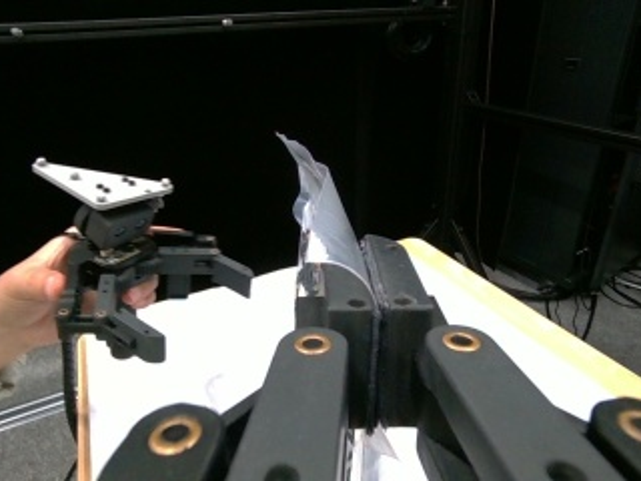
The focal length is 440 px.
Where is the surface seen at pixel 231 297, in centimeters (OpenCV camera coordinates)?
(-13.3, 8.5, 65.0)

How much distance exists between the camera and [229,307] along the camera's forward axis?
62.7 centimetres

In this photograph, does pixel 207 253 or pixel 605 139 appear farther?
pixel 605 139

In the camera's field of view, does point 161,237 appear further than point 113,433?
No

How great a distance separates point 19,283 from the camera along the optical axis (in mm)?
308

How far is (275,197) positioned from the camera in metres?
1.405

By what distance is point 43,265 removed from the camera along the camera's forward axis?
0.315 metres

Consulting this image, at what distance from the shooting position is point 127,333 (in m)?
0.273

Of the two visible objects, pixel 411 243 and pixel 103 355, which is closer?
pixel 103 355

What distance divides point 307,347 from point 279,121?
1299 millimetres

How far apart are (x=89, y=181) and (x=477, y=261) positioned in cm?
159.6

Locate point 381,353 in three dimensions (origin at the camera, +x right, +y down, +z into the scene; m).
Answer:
(0.011, 0.021, 0.081)

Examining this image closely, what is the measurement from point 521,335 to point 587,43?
3.943ft

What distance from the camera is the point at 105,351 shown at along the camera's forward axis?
1.803 feet

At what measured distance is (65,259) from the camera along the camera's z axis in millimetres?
323

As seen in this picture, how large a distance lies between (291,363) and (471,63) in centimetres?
155.8

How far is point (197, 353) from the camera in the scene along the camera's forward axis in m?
0.545

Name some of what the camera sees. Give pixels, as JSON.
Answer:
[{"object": "crinkled film", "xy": [319, 207]}]
